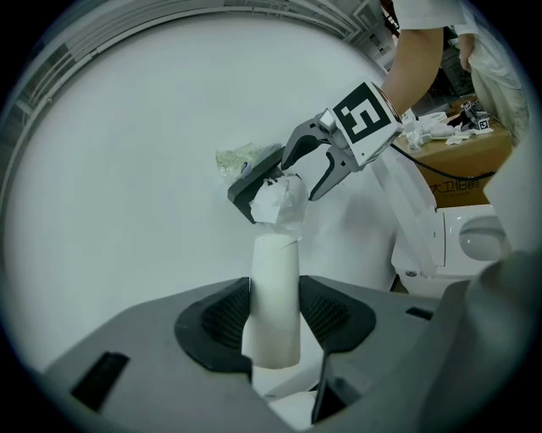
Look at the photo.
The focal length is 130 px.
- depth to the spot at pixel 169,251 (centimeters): 26.4
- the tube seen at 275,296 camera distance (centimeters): 8.3
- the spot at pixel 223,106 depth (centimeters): 31.3
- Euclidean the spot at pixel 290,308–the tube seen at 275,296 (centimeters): 1.6
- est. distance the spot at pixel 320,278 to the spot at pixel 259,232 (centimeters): 27.0
